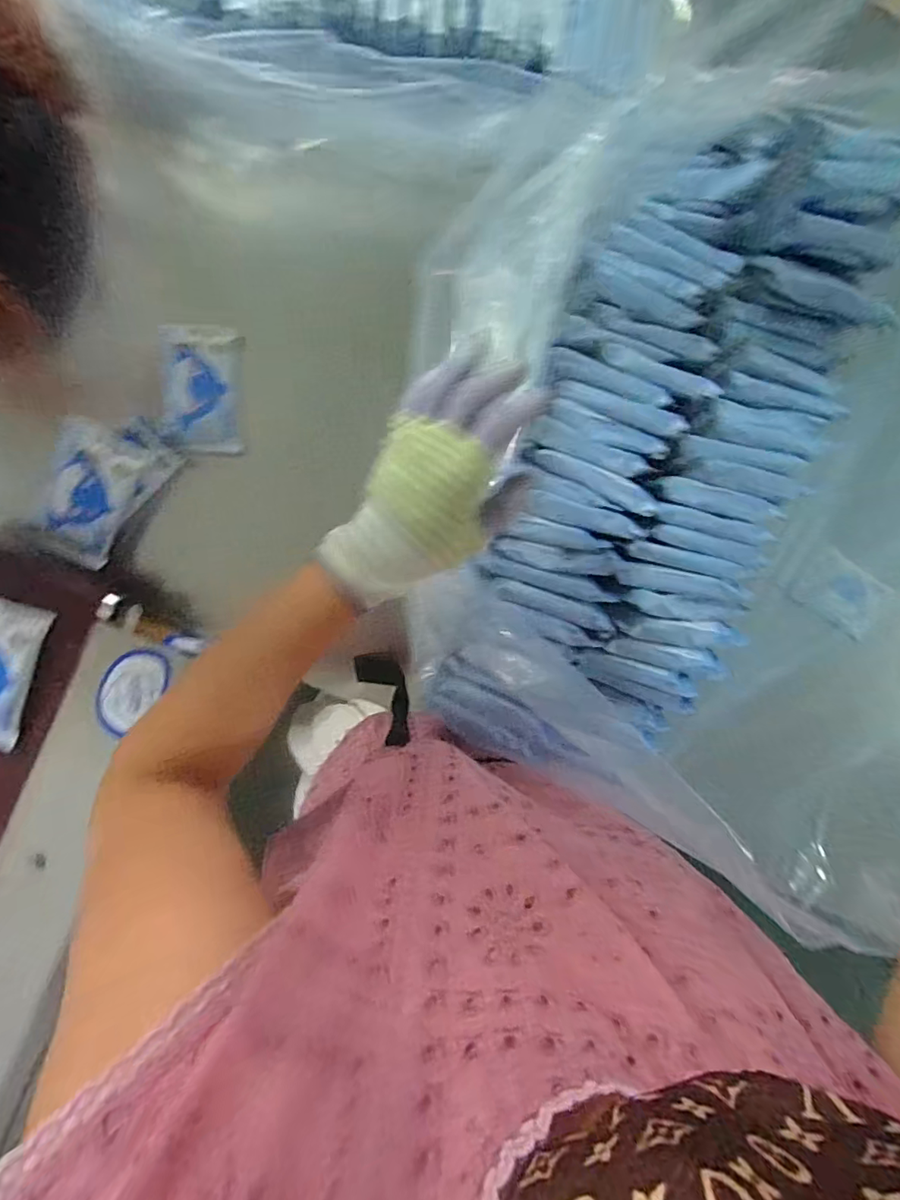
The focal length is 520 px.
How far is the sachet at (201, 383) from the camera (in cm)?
59.6
